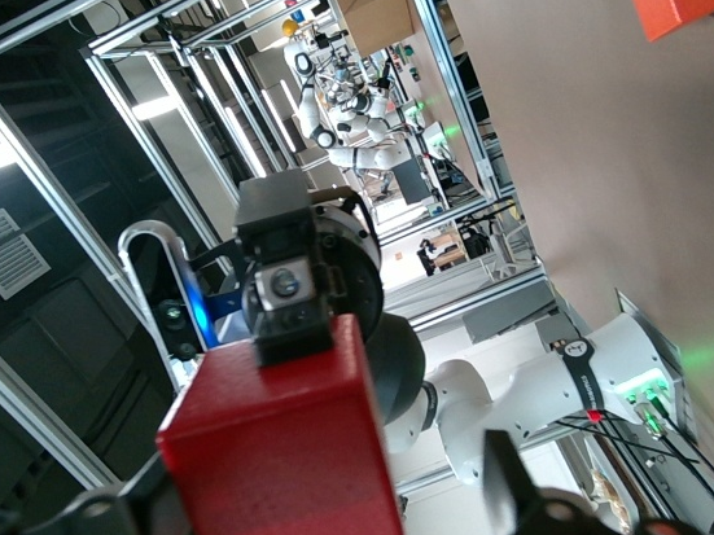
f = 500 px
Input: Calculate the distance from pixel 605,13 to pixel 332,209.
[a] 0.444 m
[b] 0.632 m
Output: [a]
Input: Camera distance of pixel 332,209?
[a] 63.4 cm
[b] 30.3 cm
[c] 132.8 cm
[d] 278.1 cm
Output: [b]
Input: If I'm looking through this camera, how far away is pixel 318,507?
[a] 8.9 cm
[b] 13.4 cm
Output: [b]
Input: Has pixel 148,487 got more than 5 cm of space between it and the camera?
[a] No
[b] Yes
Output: [b]
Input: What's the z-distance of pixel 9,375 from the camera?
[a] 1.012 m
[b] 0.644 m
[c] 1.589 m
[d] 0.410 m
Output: [a]
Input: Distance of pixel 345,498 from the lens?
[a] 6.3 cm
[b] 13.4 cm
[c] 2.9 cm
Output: [b]
